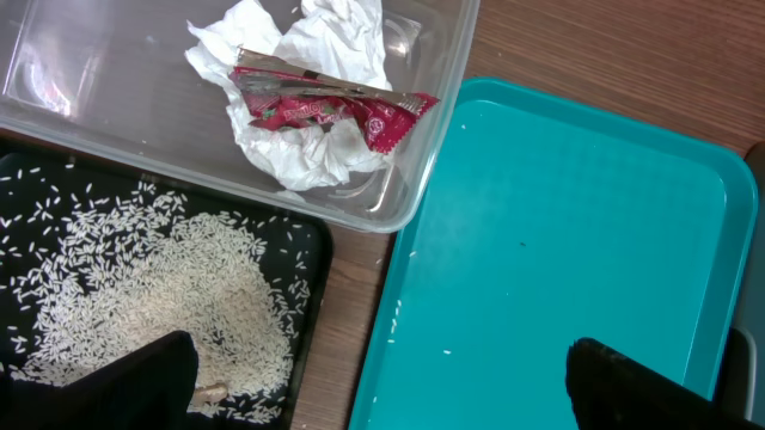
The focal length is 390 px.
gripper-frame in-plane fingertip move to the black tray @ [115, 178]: 8.1 in left, 1.2 in down
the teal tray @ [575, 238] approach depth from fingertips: 8.8 in
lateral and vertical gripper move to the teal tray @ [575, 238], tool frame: 6.6 in right, 3.6 in down
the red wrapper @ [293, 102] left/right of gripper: Left
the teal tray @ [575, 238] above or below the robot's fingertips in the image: Above
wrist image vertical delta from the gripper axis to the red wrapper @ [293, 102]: 1.0 in up
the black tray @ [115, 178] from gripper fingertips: 11.5 in
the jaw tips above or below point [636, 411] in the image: Above
